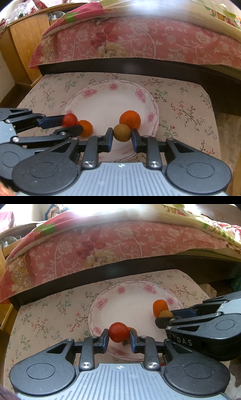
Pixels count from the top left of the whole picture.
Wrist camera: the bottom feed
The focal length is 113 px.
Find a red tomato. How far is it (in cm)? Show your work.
Position in the image: (118, 332)
Opposite edges: (117, 342), (120, 322)
Apparent size = sqrt((120 - 117)^2 + (342 - 322)^2) = 20 px
Real size: about 2.7 cm
Depth = focal length * real size / apparent size = 113 * 2.7 / 20 = 15.3 cm
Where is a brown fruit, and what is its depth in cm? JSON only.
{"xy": [165, 313], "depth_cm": 17.4}
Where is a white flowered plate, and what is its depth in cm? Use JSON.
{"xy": [120, 294], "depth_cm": 25.8}
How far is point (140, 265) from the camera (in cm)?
31.6
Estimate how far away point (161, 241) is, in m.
0.281
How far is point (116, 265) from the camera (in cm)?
30.1
